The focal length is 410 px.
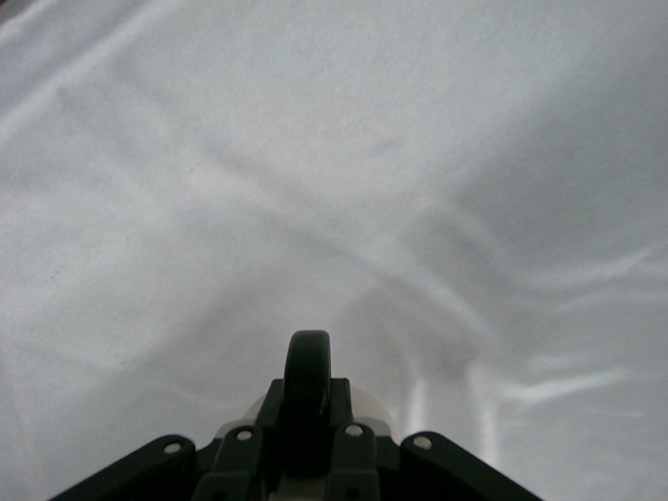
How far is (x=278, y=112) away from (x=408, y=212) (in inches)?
4.10

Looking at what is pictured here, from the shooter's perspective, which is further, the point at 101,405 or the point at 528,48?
the point at 101,405

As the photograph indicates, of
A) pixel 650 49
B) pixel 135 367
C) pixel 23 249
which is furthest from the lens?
pixel 135 367

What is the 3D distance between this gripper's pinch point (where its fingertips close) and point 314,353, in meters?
0.026

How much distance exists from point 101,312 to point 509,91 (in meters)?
0.300

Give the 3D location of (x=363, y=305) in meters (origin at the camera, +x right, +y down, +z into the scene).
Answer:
(0.019, 0.037, 0.282)

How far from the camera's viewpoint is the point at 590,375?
0.292m

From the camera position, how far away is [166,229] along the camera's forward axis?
0.272 m

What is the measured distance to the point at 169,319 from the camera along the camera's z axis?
0.288 meters

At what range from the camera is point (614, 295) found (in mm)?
274

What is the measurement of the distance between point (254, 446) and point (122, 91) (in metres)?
0.235

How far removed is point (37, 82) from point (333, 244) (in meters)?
0.202

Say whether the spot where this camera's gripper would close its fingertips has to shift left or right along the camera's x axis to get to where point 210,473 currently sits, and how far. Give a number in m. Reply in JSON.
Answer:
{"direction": "left", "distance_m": 0.018}

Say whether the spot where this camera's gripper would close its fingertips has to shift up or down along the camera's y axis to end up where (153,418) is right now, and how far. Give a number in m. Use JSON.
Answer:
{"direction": "down", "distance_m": 0.061}

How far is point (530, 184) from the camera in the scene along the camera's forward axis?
0.839 ft

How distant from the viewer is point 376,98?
0.246m

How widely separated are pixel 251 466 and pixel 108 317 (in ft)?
0.730

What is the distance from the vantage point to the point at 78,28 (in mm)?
236

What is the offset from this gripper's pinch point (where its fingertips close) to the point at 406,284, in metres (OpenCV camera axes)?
(0.059, -0.038, 0.114)

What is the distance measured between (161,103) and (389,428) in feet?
0.777

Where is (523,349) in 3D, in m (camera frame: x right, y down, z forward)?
(0.134, 0.070, 0.288)

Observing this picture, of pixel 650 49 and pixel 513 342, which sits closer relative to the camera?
pixel 650 49

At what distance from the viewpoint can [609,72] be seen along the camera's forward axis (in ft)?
0.774

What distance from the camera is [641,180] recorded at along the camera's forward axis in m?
0.252

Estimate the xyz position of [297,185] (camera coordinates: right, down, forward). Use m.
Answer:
(-0.025, -0.043, 0.262)

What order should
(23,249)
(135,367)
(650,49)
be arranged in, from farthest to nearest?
1. (135,367)
2. (23,249)
3. (650,49)

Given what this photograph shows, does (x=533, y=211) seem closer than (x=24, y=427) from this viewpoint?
Yes
